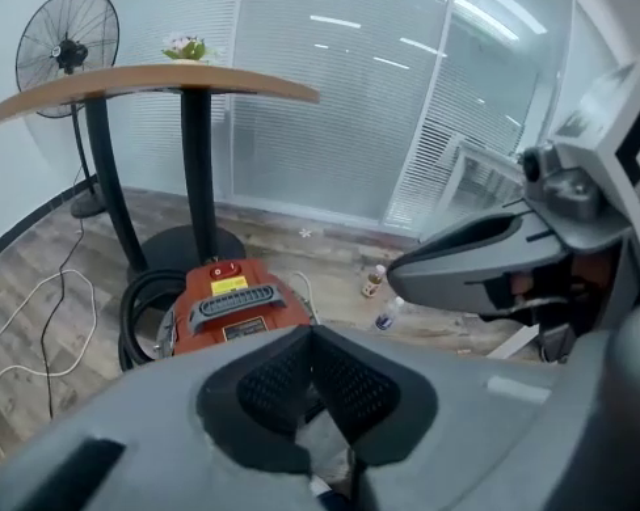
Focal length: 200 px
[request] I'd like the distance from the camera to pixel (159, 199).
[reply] Roughly 1140 millimeters.
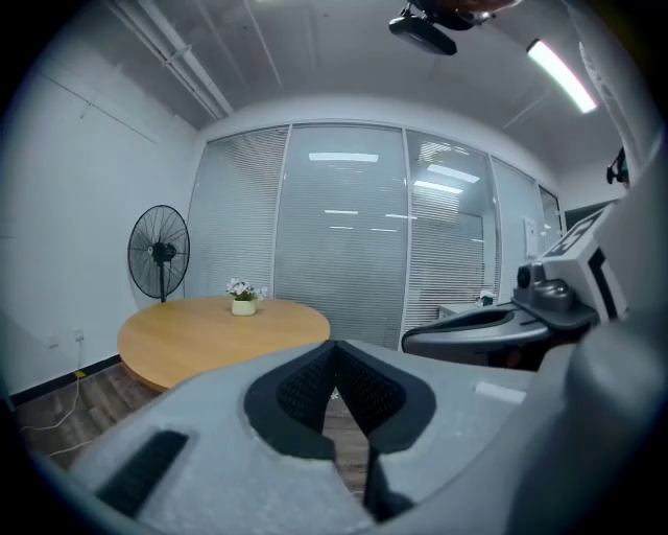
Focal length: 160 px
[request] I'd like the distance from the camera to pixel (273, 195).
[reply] Roughly 1263 millimeters.
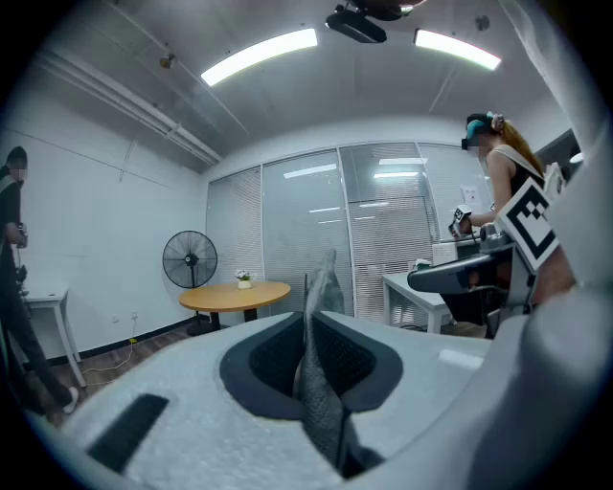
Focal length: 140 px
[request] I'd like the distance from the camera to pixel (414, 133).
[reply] Roughly 1515 millimeters.
